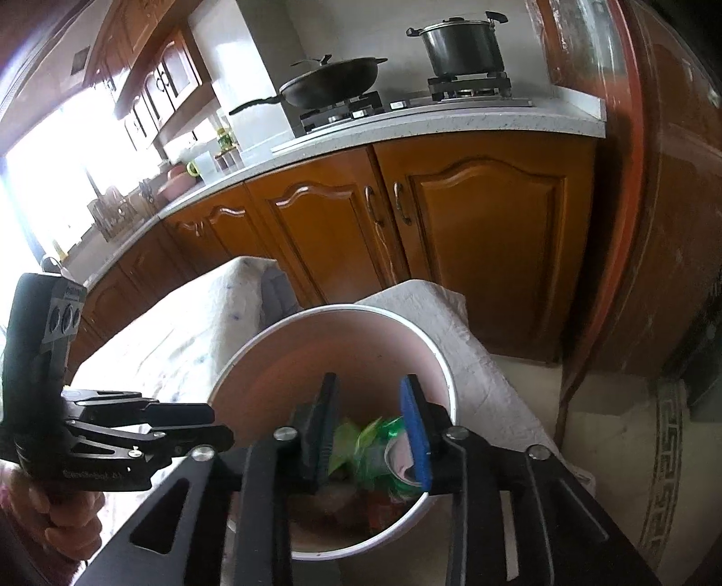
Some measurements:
the spot at <368, 201> depth from viewpoint (cm) = 61.0
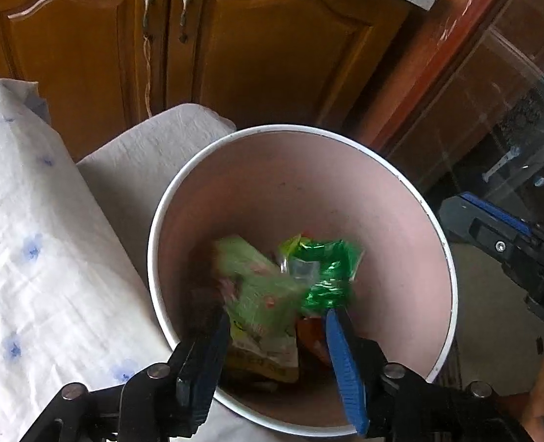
the spot at <79, 182> depth from viewpoint (cm) = 19.5
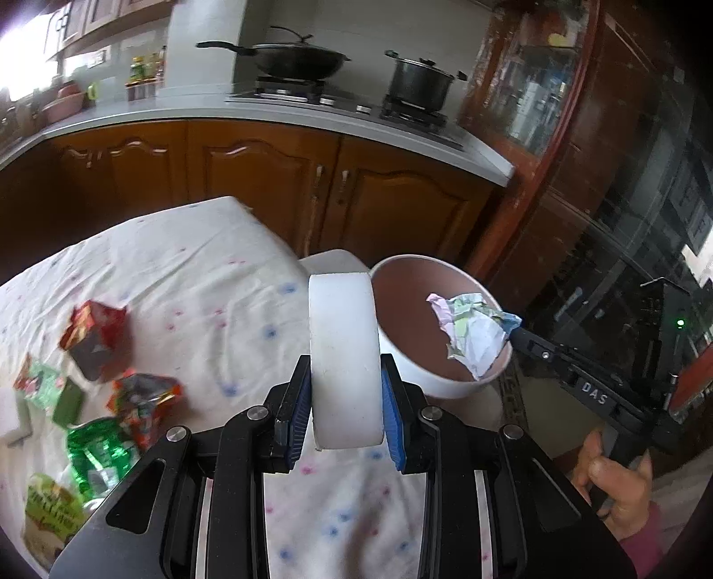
the spot at <502, 358> depth from viewpoint (cm) = 28.3
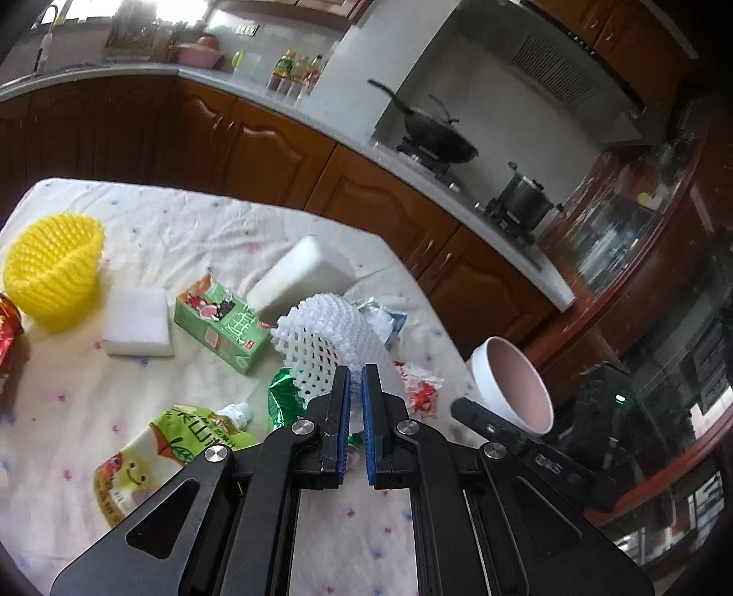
the spot at <141, 273> depth from viewpoint (cm) = 22.6
